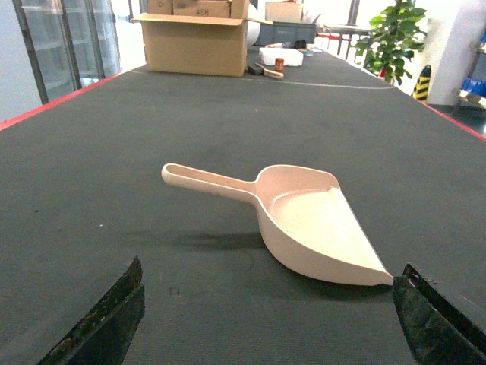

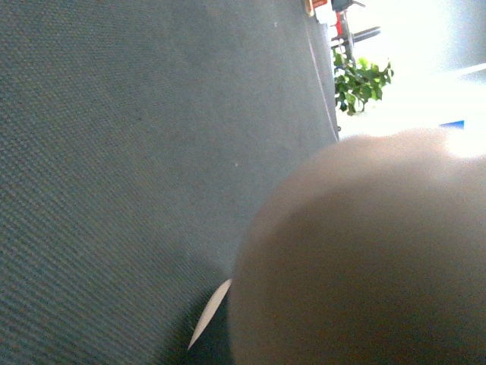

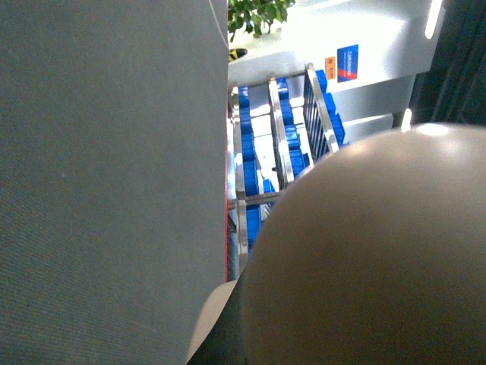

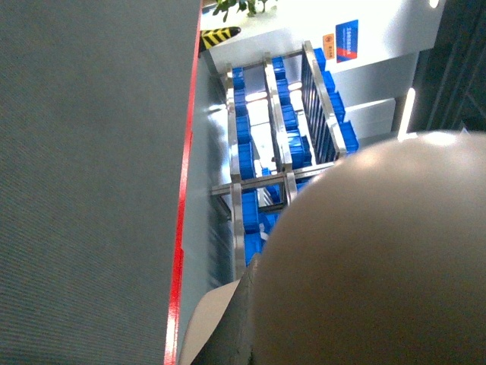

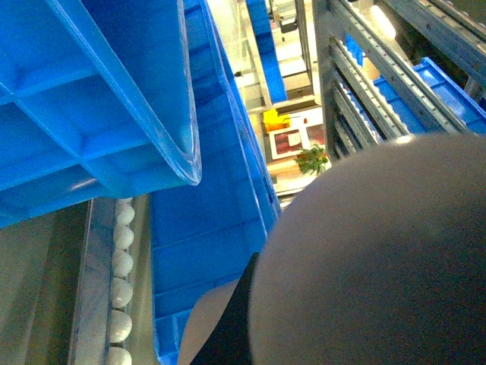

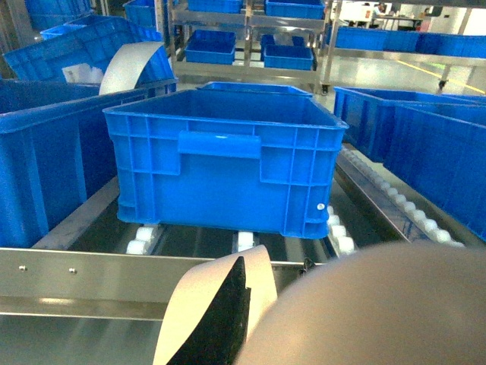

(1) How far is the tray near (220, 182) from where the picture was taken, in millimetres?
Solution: About 403mm.
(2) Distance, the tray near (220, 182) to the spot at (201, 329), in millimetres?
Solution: About 332mm.
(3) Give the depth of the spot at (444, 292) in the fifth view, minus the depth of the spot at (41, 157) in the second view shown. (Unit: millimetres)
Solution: -52mm.
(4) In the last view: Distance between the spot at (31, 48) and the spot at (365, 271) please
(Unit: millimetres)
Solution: About 941mm.
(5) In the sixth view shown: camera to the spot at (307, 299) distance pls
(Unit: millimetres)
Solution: About 61mm.
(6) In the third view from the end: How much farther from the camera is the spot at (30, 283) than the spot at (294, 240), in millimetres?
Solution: About 148mm.
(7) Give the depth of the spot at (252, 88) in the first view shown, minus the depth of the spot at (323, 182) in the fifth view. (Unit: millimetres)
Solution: 1167mm.
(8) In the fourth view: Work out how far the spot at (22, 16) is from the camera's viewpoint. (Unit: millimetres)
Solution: About 251mm.
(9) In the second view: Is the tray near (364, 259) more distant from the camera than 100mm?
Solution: No.
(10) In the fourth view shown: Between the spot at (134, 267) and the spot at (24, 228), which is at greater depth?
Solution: The spot at (134, 267).
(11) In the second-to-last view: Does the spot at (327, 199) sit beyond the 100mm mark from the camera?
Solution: No.
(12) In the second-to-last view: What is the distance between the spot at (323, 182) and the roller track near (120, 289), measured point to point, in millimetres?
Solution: About 320mm.
